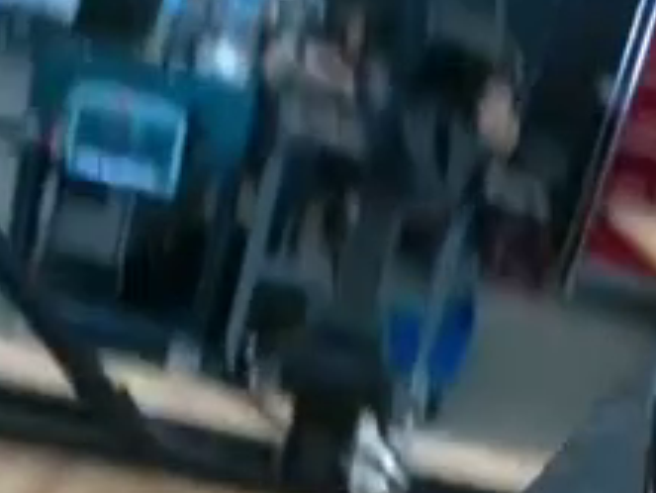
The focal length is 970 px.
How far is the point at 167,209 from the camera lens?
3.033 m

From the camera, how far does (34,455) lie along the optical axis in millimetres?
805

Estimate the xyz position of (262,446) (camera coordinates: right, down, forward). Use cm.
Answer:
(-5.0, 16.7, 83.1)

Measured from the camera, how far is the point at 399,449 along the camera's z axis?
84.3cm

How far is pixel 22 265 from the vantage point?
0.780 meters

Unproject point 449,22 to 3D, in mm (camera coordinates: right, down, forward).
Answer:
(72, -131, 566)

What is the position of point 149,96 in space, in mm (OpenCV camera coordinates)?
(-484, -426, 2944)

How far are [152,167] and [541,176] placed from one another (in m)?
2.491

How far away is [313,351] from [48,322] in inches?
7.71

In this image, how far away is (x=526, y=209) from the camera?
58.2 cm

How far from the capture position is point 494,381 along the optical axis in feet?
10.616

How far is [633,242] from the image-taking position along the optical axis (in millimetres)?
2981

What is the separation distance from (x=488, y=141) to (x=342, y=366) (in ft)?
0.862

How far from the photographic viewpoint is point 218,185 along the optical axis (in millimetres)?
2973

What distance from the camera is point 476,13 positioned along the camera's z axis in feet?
1.898
